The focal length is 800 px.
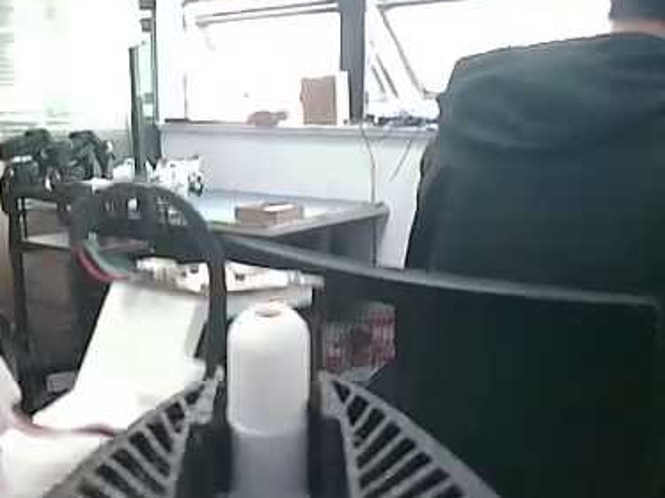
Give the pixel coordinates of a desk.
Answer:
[273, 217]

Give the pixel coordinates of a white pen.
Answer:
(268, 376)

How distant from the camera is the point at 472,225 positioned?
32.66 inches

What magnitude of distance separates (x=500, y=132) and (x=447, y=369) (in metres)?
0.27

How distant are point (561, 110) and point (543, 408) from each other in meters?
0.30

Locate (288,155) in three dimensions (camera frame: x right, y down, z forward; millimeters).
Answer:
(-176, -373, 3184)

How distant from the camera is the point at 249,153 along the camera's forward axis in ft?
10.84

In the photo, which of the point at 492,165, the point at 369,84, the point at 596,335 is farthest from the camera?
the point at 369,84

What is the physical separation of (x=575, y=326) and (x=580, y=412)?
2.90 inches

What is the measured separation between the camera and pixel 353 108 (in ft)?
10.32

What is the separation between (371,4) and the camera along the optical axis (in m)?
3.04

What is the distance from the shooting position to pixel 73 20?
3490 millimetres

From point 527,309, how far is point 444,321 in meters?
0.07

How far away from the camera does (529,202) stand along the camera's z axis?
791mm

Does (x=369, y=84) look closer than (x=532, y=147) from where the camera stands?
No

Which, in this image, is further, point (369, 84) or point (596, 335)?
point (369, 84)

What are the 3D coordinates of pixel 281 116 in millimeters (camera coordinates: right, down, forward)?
(-210, -543, 3279)

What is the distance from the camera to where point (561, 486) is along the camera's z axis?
0.68 meters

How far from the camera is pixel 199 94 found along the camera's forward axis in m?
3.58
